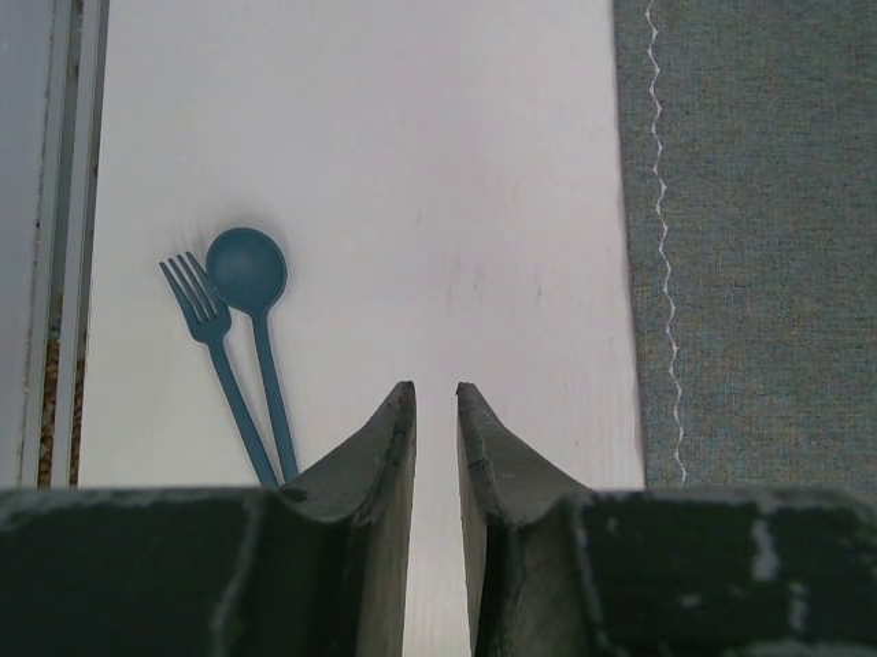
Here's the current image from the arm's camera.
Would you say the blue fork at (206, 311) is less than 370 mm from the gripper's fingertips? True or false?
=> True.
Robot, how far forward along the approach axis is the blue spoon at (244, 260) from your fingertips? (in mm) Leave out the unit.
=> 124
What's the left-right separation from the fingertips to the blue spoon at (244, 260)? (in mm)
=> 100 to the left
